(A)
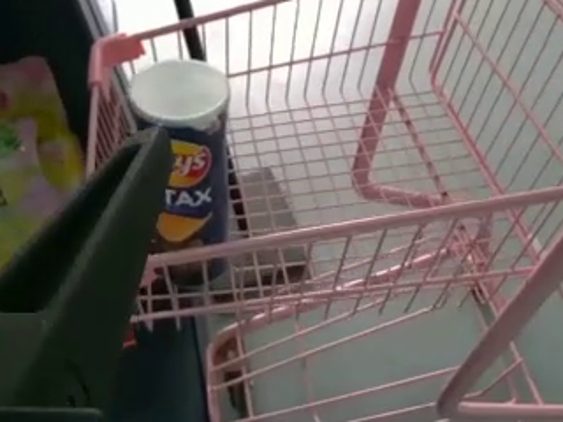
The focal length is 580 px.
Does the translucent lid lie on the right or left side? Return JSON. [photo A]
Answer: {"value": "left"}
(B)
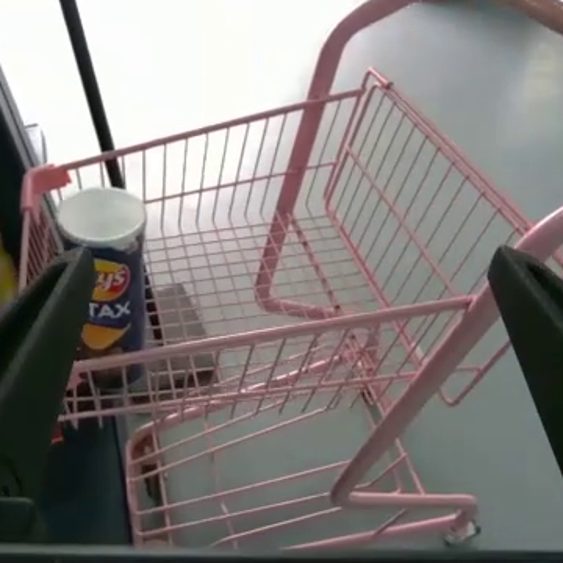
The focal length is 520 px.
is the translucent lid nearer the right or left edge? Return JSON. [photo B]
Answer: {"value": "left"}
